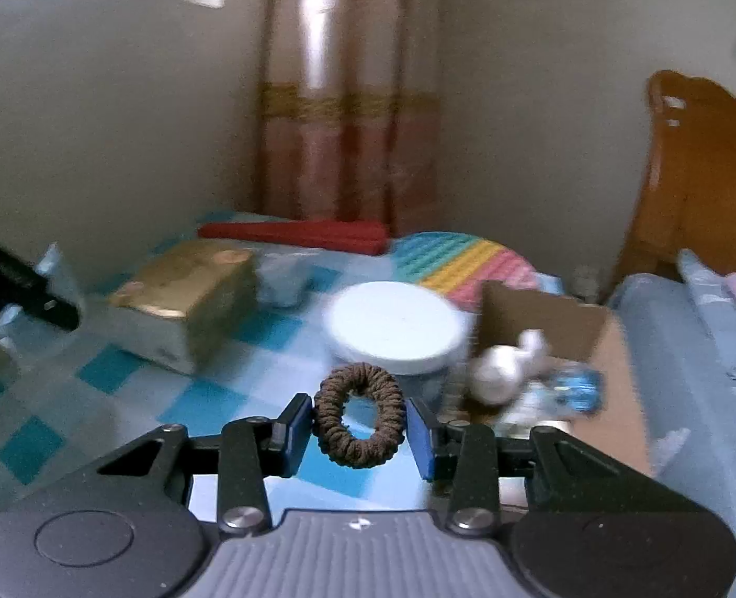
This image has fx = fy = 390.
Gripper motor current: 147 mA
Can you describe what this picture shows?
A black gripper with blue-padded fingers holds a brown braided ring in front of a blue and white checked table with a gold-topped box, a white-lidded container and an open cardboard box, with curtains and a wooden headboard behind.
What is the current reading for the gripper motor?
147 mA
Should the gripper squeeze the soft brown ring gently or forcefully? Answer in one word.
Gently
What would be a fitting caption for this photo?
A gripper holds a brown ring above a cluttered table with a checked cloth.
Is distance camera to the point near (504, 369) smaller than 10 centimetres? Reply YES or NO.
NO.
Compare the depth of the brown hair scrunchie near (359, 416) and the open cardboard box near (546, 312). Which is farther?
open cardboard box
